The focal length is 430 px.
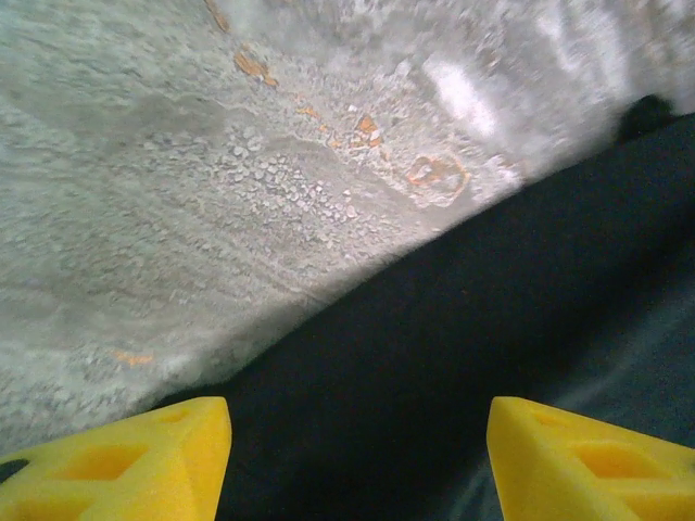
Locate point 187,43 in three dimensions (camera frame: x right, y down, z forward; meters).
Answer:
(-0.038, -0.049, 0.096)

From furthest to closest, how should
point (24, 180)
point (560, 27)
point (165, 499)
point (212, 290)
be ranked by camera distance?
point (560, 27) → point (212, 290) → point (24, 180) → point (165, 499)

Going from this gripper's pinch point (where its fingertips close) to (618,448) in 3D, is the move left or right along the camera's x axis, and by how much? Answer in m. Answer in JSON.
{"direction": "right", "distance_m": 0.042}

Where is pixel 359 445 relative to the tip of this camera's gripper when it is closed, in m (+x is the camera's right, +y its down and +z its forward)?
(0.001, 0.022, 0.039)

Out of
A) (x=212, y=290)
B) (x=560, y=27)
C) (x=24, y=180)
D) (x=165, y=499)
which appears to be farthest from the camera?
(x=560, y=27)

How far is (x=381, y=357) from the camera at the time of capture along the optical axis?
0.441 ft

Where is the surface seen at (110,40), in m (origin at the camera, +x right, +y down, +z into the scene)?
(-0.052, -0.047, 0.090)

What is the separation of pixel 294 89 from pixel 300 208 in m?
0.031

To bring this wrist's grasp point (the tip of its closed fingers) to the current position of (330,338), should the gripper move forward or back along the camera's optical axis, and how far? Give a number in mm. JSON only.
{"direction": "forward", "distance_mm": 38}

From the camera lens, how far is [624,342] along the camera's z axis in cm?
14.4

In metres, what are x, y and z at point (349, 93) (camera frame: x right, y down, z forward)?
(-0.001, -0.045, 0.115)

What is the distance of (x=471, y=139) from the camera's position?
0.443 ft

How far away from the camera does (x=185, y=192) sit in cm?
10.5

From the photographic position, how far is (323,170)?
0.118 metres

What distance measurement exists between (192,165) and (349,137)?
4.2 cm

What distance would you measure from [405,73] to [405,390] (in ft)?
0.312

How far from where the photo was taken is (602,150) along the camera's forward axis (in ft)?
0.526

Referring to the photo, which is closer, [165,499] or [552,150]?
[165,499]

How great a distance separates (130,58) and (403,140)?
72 mm

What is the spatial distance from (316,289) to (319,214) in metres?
0.023

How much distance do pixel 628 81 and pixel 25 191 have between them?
7.53 inches

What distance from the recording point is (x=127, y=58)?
0.092 m

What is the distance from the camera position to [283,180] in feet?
0.375

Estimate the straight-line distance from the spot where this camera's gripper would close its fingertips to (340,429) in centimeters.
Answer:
4.2

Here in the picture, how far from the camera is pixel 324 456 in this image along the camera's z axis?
0.130m

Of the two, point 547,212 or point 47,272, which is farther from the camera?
point 547,212

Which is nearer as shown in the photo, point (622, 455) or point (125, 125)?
point (622, 455)
